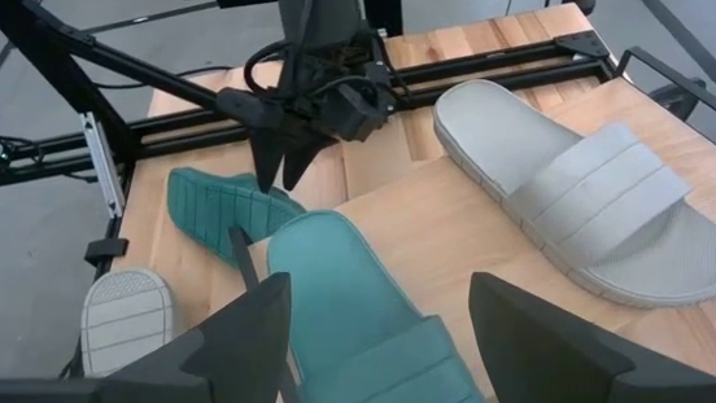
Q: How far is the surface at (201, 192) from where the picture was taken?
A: That's 52.3 centimetres.
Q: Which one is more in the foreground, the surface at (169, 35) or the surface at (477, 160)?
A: That would be the surface at (477, 160).
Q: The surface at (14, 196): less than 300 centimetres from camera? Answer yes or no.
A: Yes
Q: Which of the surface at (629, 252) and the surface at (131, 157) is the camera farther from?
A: The surface at (131, 157), by depth.
